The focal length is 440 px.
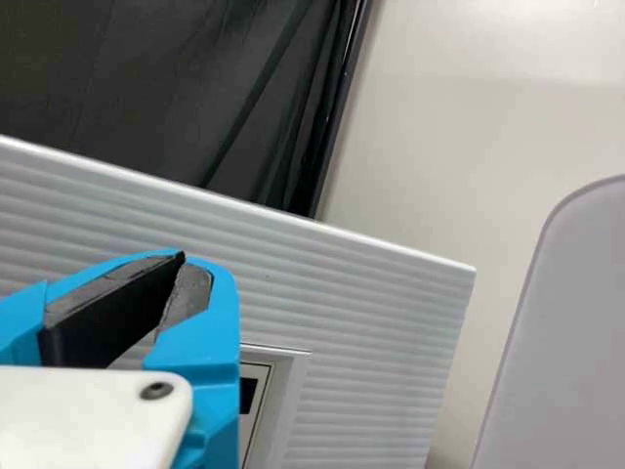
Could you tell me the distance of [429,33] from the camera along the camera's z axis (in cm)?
81.0

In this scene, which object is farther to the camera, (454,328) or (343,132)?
(343,132)

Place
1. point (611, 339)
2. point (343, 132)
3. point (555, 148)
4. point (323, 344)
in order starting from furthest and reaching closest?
point (343, 132)
point (555, 148)
point (323, 344)
point (611, 339)

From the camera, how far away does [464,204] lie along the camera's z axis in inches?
28.48

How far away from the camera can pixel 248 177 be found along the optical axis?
0.908 meters

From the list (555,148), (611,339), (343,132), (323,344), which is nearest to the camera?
(611,339)

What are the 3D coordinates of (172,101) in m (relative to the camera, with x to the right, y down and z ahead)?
(-0.244, -0.232, 0.772)

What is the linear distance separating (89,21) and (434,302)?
0.664 metres

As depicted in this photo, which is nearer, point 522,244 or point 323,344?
point 323,344

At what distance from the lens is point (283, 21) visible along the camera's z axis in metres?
0.872

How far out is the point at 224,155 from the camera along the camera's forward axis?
2.771ft

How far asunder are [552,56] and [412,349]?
0.571 meters

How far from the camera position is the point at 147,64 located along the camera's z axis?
0.739m

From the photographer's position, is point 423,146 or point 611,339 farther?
point 423,146

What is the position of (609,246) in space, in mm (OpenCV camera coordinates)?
(138, 6, 205)

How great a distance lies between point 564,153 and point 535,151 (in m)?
0.039

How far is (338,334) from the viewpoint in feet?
0.993

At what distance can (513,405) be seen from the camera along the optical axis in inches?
8.62

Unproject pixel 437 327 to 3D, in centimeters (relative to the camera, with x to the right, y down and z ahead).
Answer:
(9.6, 7.2, 33.8)

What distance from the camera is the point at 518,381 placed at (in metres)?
0.219

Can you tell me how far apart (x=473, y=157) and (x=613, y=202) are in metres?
0.546

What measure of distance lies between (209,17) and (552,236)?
2.424 ft

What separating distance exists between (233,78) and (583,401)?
0.777 m
